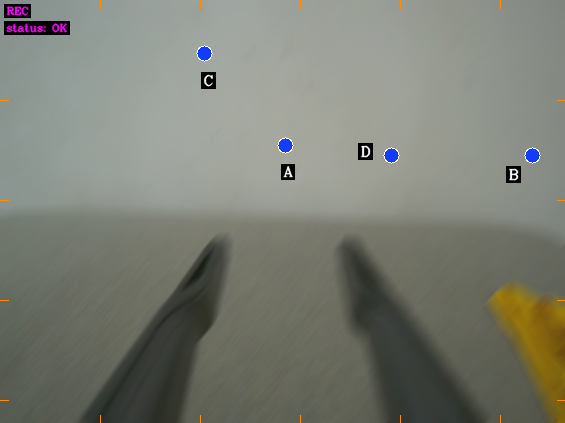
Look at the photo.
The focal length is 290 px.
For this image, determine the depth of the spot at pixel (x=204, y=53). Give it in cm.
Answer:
Approximately 50.6 centimetres
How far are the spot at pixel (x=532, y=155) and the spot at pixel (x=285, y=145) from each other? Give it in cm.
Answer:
Approximately 42.2 centimetres
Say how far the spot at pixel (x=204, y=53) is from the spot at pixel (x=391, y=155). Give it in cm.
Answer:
Approximately 37.9 centimetres
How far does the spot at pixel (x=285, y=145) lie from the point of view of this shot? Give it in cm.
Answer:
Approximately 55.5 centimetres
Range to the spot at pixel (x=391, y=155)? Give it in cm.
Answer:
Approximately 52.4 centimetres
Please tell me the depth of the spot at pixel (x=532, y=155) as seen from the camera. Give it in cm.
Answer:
Approximately 47.1 centimetres
